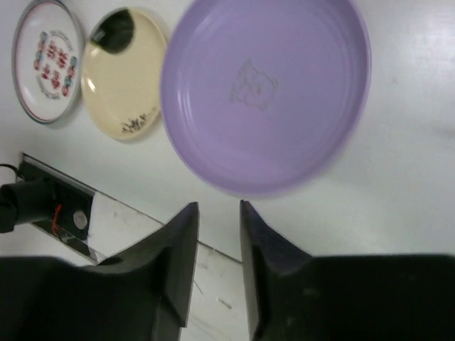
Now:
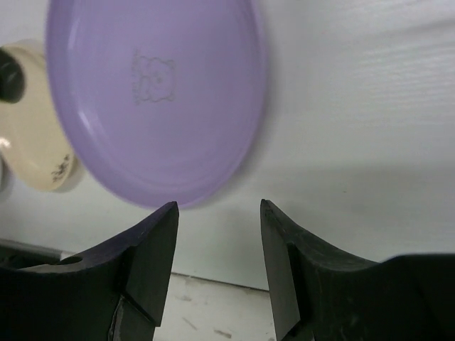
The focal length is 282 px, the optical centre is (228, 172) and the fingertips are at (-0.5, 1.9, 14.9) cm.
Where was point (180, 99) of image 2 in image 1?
[270, 112]
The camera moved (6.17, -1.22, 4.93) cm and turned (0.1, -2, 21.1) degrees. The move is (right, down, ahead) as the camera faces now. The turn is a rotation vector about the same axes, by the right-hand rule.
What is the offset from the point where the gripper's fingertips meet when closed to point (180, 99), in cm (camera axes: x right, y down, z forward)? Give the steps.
Match in image 1: (270, 112)
Lens distortion: small
Without the rotation = (270, 112) rotated by (-0.1, 2, -21.1) degrees = (255, 99)
Parallax in x = 255 - 180 = 75 px
Pixels from centre = 255 - 228 = 27 px
Depth = (focal length · move right - pixels from centre · move ahead) / parallax = (282 · 6.17 - 27 · 4.93) / 75 = (1739.94 - 133.11) / 75 = 1606.83 / 75 = 21.4 cm
Right of the camera = (x - centre x) · depth / focal length = (180 - 228) · 21.4 / 282 = -3.6 cm
Down from the camera = (y - centre y) · depth / focal length = (99 - 172) · 21.4 / 282 = -5.5 cm
Offset = (right, down, depth) - fingertips = (-3.6, -5.5, 21.4) - (-0.5, 1.9, 14.9) = (-3.1, -7.4, 6.5) cm
Between the fingers? no
